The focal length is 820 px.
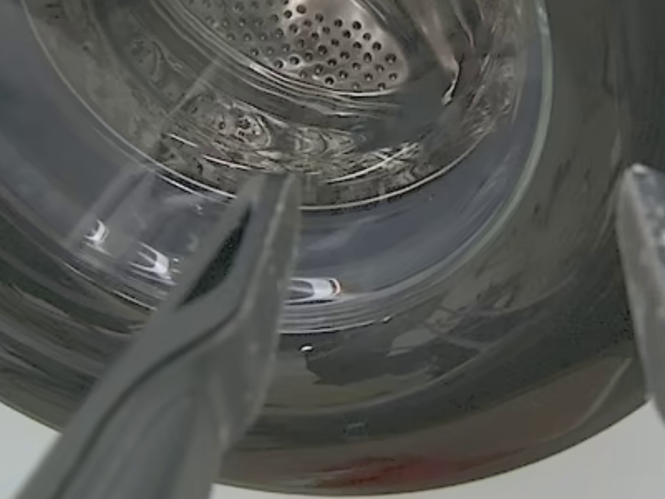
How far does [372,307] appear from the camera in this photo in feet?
1.425

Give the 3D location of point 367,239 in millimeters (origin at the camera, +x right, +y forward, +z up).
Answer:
(17, 441, 7)

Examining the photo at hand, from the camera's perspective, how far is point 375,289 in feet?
1.427

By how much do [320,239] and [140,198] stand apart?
0.102m

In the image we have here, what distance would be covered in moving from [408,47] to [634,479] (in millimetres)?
304

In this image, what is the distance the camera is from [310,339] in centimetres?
44.6

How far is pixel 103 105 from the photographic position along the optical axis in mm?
451

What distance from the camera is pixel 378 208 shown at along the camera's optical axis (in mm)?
439

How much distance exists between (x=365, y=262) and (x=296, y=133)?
0.257ft

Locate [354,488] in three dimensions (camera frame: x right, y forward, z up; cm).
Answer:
(1.2, 48.1, -13.2)

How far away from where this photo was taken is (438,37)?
0.387 metres

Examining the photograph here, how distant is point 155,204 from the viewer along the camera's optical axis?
1.543 feet

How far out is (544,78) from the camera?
330 mm

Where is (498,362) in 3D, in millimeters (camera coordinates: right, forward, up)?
(80, 408, -55)

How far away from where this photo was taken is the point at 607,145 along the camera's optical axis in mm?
328
